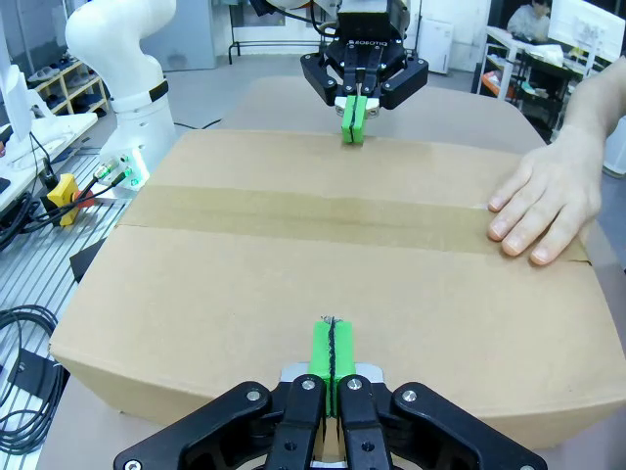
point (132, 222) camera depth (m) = 0.23
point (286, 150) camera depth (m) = 0.29
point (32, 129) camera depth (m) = 0.79
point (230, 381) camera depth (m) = 0.14
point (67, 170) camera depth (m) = 0.74
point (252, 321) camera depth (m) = 0.17
